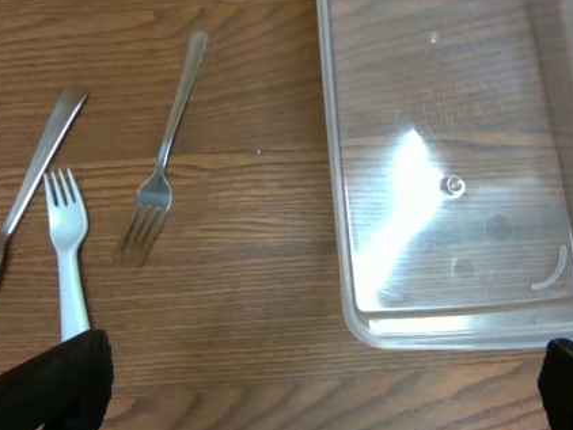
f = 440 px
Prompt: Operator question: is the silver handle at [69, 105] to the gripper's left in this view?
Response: Yes

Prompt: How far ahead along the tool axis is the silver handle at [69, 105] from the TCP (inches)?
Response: 9.7 inches in the pointing direction.

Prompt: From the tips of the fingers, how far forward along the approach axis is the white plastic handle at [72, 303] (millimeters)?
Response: 154 millimeters along the approach axis.

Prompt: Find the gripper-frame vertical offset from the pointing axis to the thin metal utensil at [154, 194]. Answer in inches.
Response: You'd move 2.4 inches down.

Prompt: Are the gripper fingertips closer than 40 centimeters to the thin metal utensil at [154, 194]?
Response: Yes

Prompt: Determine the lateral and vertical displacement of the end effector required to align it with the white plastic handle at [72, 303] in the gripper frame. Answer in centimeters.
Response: It's 16.6 centimeters left and 11.6 centimeters down.

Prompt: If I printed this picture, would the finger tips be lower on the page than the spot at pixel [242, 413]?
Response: No.

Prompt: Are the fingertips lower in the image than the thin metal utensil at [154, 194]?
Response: Yes.

